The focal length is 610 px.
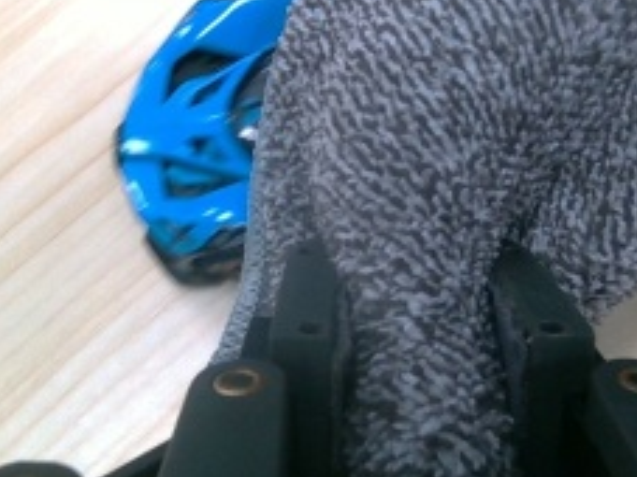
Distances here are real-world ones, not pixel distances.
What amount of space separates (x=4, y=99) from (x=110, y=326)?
0.076 meters

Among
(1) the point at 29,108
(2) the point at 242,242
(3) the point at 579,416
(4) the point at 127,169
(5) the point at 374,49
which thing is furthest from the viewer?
(1) the point at 29,108

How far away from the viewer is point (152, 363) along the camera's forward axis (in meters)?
0.148

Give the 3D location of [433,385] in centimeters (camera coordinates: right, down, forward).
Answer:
(1.4, 1.8, 7.4)

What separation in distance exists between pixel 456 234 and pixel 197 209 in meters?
0.070

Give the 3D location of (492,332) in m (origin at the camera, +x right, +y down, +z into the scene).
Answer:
(0.022, 0.012, 0.077)

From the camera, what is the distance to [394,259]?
8.1cm

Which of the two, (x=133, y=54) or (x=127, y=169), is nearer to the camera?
(x=127, y=169)

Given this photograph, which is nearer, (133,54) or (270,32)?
(270,32)

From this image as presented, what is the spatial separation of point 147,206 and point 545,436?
10.2cm

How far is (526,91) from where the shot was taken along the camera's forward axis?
8.4 centimetres

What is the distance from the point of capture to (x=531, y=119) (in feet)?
0.278

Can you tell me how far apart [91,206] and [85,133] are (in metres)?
0.022

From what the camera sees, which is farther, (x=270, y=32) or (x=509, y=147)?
(x=270, y=32)

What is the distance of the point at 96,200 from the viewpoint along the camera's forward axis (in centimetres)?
16.4

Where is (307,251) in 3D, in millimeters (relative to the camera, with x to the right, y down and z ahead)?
(-2, 2, 90)

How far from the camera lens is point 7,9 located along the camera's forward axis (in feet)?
0.613

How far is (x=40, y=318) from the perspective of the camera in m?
0.156

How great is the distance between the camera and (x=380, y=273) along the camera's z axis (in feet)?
0.265

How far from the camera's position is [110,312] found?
15.4cm

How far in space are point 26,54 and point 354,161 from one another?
13.7 centimetres

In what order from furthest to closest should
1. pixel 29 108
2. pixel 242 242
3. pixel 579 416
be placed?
pixel 29 108, pixel 242 242, pixel 579 416
